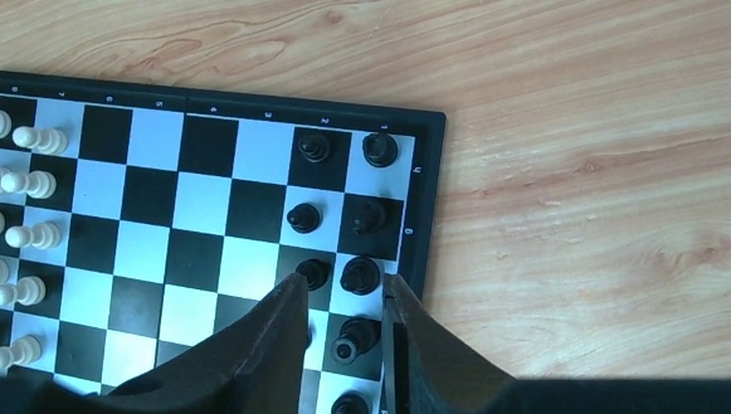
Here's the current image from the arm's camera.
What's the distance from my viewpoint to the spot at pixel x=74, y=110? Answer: 12.3 in.
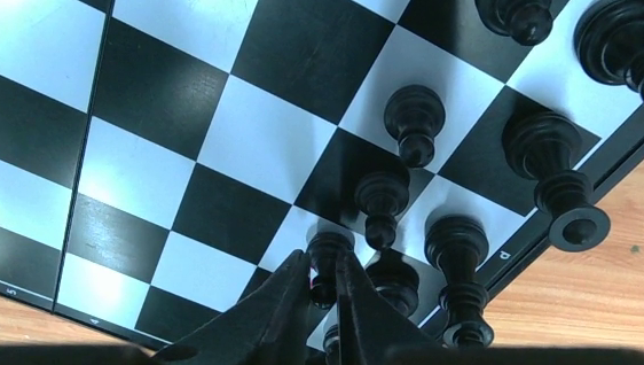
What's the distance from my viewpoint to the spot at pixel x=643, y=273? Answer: 6.9 in.
